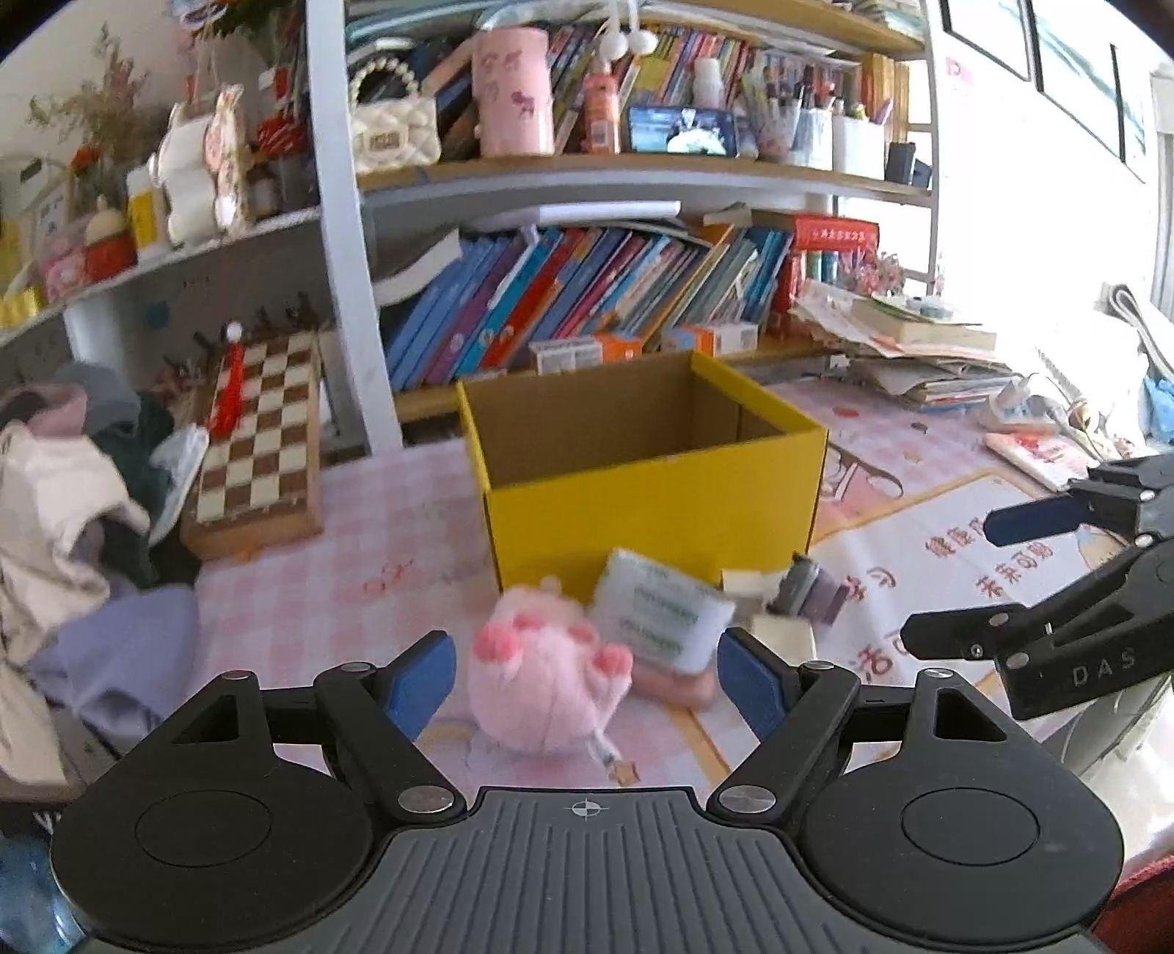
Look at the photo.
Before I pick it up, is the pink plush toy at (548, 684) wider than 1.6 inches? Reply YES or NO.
YES
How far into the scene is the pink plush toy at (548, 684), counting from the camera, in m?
The camera is 0.256 metres from the pink plush toy at (548, 684).
